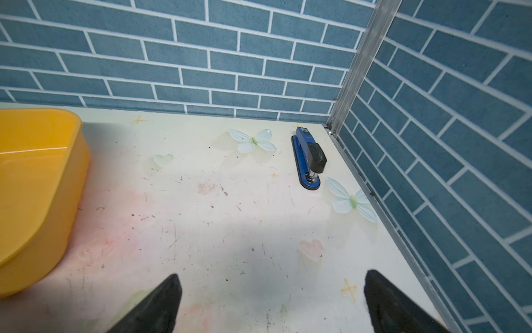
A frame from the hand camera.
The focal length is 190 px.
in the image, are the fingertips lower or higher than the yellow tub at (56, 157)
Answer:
lower
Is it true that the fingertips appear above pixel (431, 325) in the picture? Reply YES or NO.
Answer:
YES
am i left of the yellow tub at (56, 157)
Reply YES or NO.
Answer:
NO
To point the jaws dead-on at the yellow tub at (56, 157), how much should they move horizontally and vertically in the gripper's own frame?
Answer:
335 millimetres to the left / 23 millimetres down
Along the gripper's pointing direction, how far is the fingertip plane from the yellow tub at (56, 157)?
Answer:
217 millimetres
